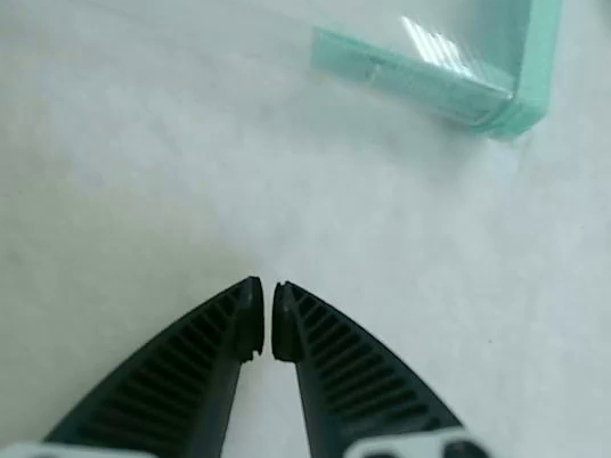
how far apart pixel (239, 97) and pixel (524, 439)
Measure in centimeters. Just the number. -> 16.1
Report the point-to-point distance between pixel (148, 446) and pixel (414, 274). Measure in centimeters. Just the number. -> 12.5
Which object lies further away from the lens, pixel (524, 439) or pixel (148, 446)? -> pixel (524, 439)
